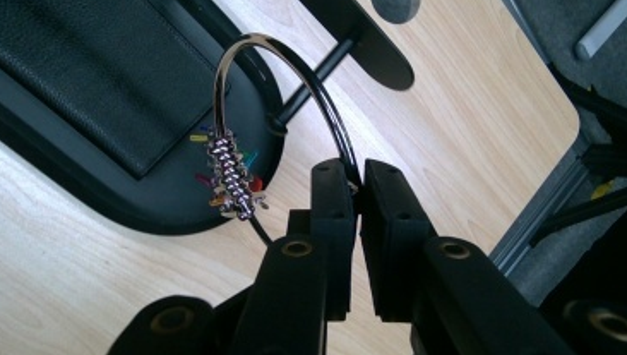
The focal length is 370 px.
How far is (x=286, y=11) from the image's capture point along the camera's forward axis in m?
0.298

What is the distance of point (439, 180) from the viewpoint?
1.169 ft

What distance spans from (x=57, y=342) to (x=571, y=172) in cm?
147.7

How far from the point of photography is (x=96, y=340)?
281 mm

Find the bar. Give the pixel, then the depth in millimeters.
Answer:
(364,31), 119 millimeters

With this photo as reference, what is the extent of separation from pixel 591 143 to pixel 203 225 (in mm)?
1461

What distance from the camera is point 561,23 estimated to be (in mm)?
1210

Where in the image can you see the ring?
(244, 54)

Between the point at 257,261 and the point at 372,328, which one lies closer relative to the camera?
the point at 257,261

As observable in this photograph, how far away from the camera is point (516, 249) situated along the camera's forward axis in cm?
122.9

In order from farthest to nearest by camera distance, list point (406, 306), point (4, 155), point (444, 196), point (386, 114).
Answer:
point (444, 196) > point (386, 114) > point (4, 155) > point (406, 306)

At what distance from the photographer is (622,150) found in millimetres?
1171

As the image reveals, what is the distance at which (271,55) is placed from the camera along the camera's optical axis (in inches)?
11.67

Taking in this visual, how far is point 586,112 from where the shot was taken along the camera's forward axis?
4.115 feet

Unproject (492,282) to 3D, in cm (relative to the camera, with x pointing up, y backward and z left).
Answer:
(-1.7, -6.1, -3.0)

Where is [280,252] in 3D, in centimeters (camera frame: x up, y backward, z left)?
(-1.4, -7.1, 0.6)

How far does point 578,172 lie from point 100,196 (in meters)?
1.479

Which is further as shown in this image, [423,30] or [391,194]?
[423,30]

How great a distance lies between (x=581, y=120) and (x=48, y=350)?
151.8cm
